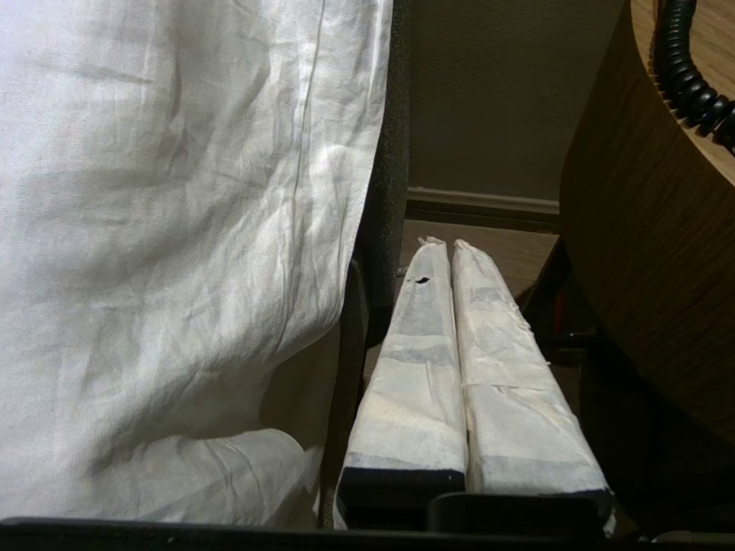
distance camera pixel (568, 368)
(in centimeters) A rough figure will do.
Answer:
The camera is 81 centimeters from pixel (568, 368).
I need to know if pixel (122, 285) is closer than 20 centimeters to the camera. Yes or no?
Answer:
yes
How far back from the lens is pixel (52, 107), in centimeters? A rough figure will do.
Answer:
Roughly 16 centimeters.
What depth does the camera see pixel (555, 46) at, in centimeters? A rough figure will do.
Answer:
60 centimeters or so.
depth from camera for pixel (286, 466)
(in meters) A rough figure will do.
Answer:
I'd estimate 0.24 meters.
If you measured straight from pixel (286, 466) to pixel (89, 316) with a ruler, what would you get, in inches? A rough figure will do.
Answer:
Approximately 5 inches.
